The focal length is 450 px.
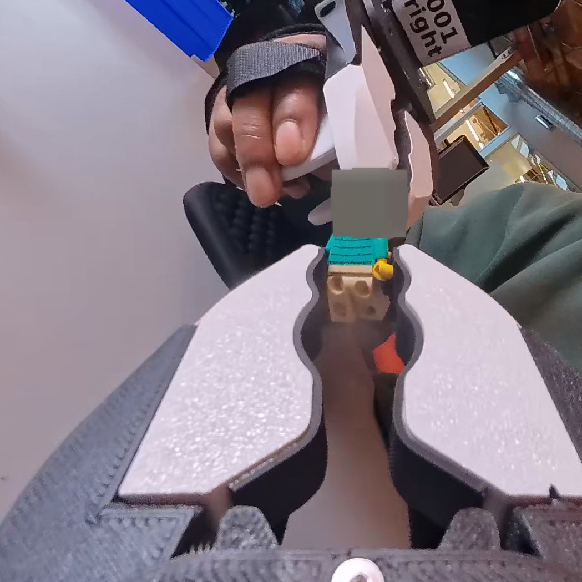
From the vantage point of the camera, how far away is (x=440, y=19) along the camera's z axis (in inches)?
8.55

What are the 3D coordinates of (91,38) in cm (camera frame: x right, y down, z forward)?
(-16.0, -21.0, 39.8)

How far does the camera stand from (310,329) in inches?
4.01

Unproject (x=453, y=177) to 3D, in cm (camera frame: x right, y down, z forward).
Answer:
(86.3, -59.7, 221.6)

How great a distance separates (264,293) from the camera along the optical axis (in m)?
0.107

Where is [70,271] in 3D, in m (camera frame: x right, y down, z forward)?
(-0.094, -0.009, 0.216)

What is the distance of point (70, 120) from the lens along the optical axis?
296 millimetres

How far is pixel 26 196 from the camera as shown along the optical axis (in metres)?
0.225

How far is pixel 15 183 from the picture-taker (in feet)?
0.743

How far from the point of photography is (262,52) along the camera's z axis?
179 millimetres

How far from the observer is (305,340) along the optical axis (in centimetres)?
9.7

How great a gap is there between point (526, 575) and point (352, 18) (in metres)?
0.186

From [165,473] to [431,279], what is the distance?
7.1 cm

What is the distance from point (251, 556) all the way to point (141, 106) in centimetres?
39.6

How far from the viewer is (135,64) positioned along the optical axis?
0.438m
